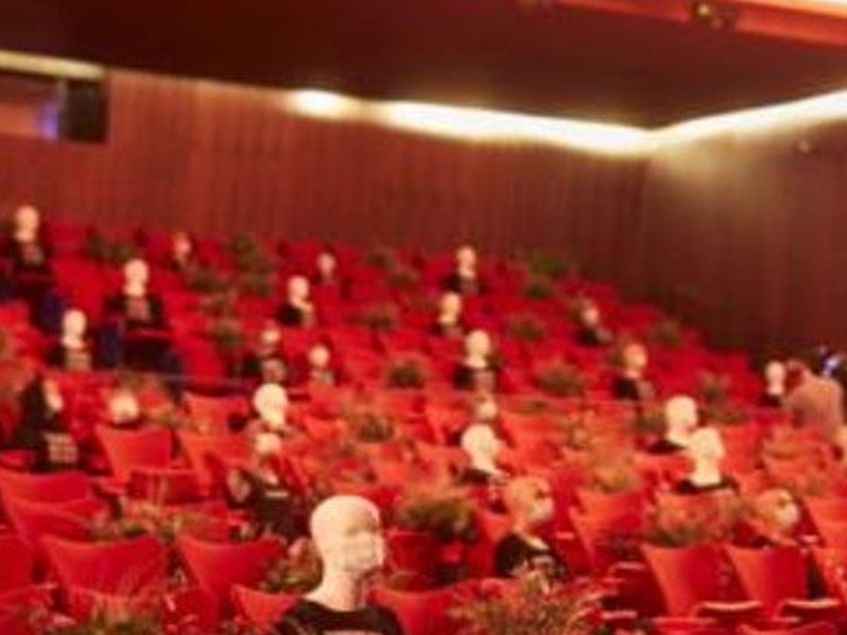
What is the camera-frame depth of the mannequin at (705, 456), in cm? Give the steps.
Edge pixels: (705, 426), (705, 494)
True size across the view ≈ 29.2 cm
Size in pixels = 494 − 426 = 68 px
Focal length ≈ 2050 px
Distance from the camera = focal length × true size / size in pixels = 2050 × 29.2 / 68 = 880.3 cm
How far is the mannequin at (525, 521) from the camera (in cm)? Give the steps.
Edge pixels: (524, 476), (524, 575)
True size across the view ≈ 32.9 cm
Size in pixels = 575 − 476 = 99 px
Distance from the camera = focal length × true size / size in pixels = 2050 × 32.9 / 99 = 681.3 cm
